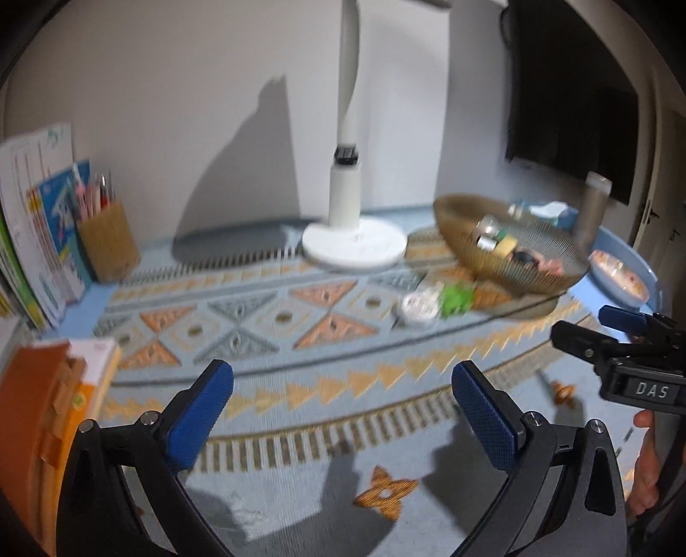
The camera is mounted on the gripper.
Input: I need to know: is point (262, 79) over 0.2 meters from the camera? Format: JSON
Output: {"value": true}
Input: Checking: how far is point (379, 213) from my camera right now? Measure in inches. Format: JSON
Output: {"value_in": 19.2}
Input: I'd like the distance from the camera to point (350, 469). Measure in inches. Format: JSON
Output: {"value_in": 5.9}
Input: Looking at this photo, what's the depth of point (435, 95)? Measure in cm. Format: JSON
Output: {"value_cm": 37.0}
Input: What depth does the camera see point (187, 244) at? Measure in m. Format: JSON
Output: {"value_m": 0.405}
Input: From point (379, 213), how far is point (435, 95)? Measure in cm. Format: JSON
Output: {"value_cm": 26.5}
